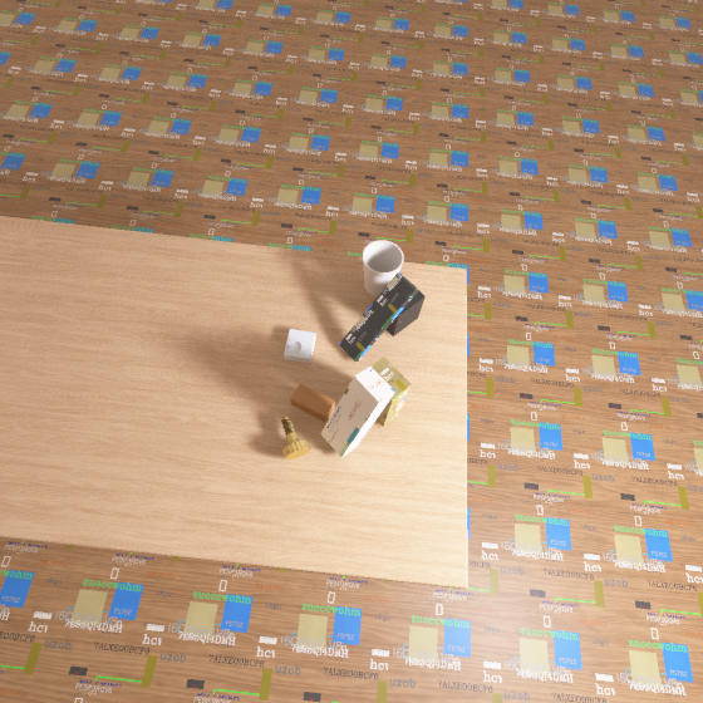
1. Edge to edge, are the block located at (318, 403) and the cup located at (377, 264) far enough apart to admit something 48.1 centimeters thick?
No.
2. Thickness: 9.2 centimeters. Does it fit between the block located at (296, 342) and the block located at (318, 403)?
No.
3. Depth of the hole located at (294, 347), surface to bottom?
0.6 centimeters.
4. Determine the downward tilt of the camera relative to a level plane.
64°.
